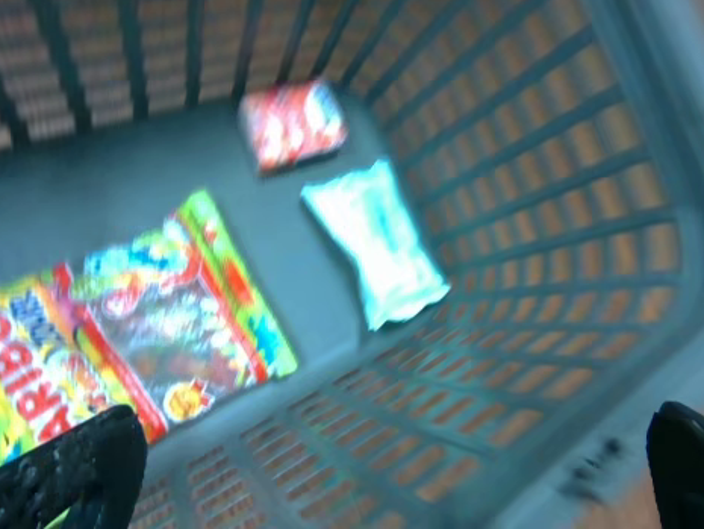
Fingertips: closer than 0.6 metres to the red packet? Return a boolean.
true
